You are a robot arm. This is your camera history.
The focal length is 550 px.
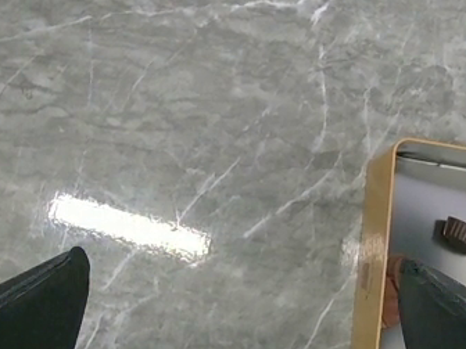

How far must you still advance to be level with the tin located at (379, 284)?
10.7 cm forward.
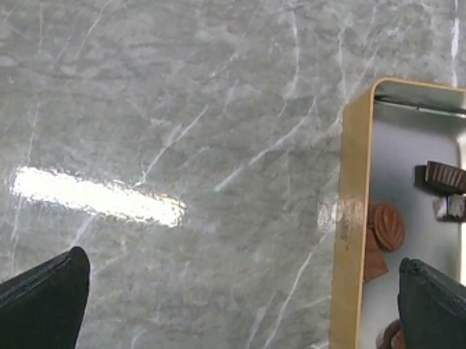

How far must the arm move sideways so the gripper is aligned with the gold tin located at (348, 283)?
Estimate: 5.9 cm to the right.
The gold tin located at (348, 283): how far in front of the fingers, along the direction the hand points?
10.0 cm along the approach axis.
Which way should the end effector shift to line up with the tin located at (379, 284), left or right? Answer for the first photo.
Looks like right.
